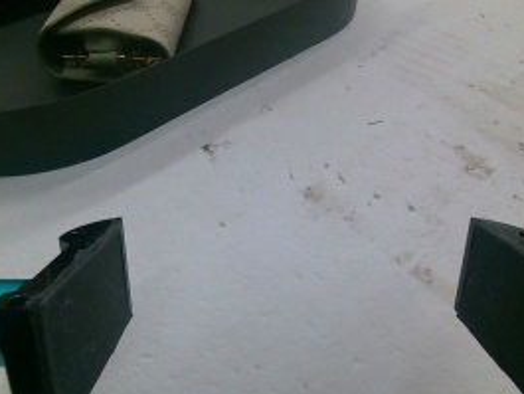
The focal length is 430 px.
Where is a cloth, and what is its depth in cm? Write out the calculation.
Position in the image: (115, 32)
Endpoints: (40, 41), (178, 41)
Span in pixels = 178 - 40 = 138 px
Real span ≈ 6.4 cm
Depth = focal length × real span / span in pixels = 430 × 6.4 / 138 = 19.9 cm
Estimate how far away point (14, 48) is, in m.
0.23
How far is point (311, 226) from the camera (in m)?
0.16
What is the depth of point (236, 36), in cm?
19.7
